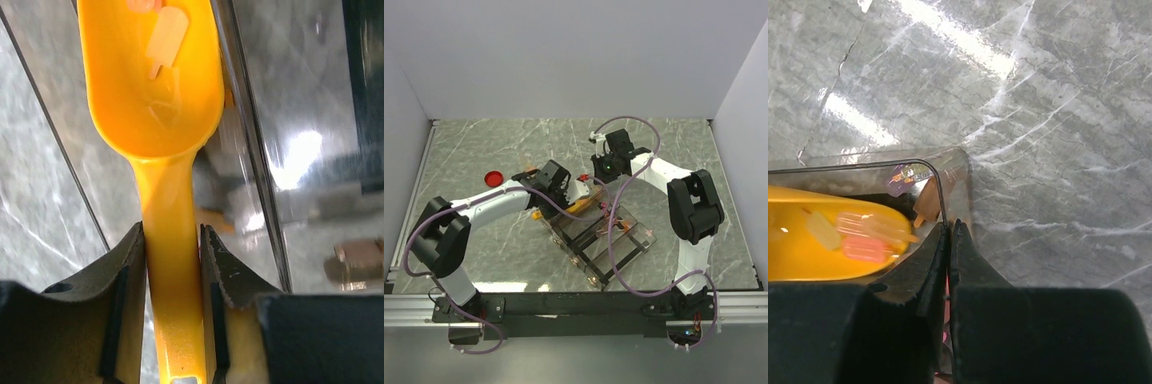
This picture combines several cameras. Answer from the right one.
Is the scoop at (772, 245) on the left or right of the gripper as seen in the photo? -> left
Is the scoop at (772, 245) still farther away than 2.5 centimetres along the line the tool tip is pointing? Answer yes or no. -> no
